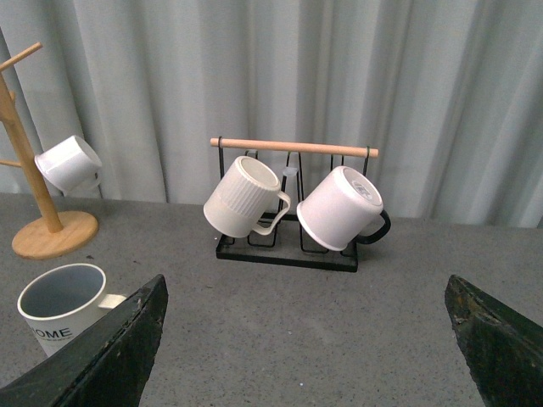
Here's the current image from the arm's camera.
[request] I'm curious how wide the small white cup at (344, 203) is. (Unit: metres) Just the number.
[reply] 0.114
